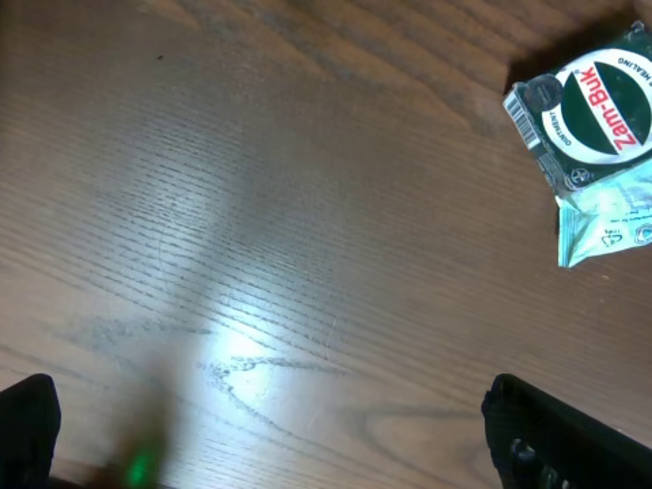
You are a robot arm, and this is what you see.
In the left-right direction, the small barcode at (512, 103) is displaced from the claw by 5.2 inches to the right.
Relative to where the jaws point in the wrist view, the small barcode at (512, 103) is 1.5 inches up.
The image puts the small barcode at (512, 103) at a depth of 9.1 inches.
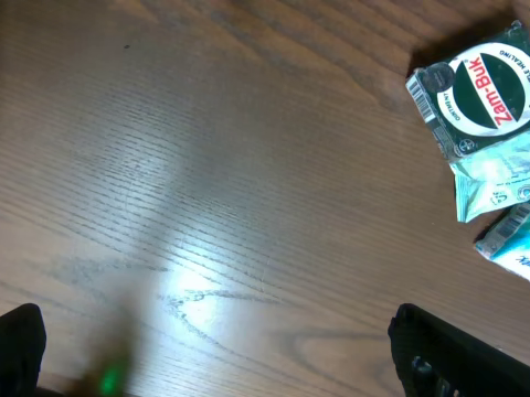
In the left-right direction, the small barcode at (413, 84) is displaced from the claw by 5.1 inches to the right.
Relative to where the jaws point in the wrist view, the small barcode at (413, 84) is 1.5 inches up.
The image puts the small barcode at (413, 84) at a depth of 9.1 inches.
